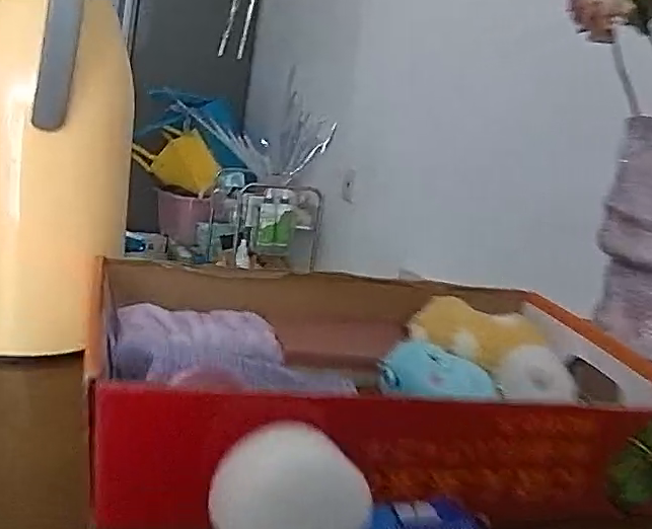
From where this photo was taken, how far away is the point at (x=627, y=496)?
About 37.3 cm.
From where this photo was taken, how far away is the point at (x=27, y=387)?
About 43.4 cm.
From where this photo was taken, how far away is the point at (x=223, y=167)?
About 267.4 cm.
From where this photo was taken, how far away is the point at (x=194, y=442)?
About 29.7 cm.
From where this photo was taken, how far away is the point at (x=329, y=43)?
About 232.5 cm.
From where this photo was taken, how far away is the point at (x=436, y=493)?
About 33.8 cm.
